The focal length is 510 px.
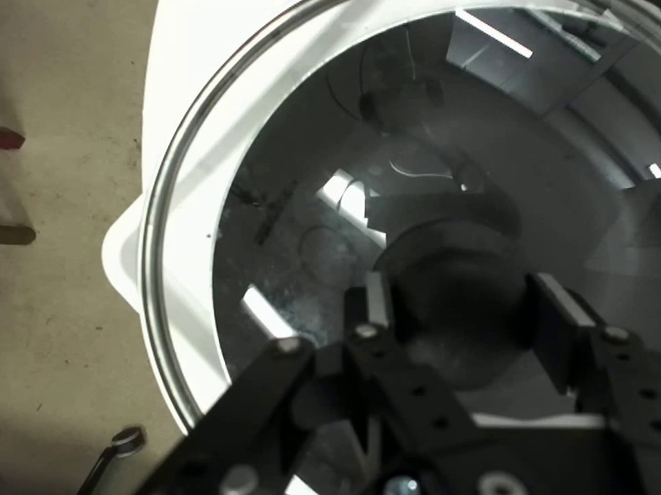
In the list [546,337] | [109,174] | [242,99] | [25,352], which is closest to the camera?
[546,337]

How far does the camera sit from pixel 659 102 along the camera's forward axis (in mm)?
187

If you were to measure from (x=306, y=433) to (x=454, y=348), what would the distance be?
5.7 centimetres

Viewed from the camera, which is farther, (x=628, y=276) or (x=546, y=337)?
(x=628, y=276)

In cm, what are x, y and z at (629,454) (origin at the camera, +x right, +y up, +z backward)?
(4.8, -3.4, -7.9)

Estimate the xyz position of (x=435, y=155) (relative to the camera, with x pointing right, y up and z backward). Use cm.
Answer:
(4.3, 3.8, -20.4)

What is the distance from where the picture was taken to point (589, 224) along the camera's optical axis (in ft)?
0.65

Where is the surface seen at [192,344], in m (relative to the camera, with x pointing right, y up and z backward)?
(-0.093, -0.066, -0.350)

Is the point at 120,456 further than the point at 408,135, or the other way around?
the point at 120,456

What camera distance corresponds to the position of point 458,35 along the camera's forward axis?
195mm

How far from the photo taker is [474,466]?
0.07 metres

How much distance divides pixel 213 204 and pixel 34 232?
104.8 cm

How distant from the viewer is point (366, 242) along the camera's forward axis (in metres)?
0.21

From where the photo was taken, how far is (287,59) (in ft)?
1.04

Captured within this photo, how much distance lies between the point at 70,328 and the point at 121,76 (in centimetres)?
58.7

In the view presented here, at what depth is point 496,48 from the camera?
19.3 centimetres

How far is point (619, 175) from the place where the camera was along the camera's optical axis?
193 millimetres

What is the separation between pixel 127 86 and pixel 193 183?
0.90 meters

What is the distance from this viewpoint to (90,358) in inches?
47.78

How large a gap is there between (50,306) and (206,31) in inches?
42.67

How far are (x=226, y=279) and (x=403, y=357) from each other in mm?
125

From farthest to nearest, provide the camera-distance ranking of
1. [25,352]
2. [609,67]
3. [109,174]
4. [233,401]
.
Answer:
[25,352] → [109,174] → [609,67] → [233,401]

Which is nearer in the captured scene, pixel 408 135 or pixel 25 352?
pixel 408 135
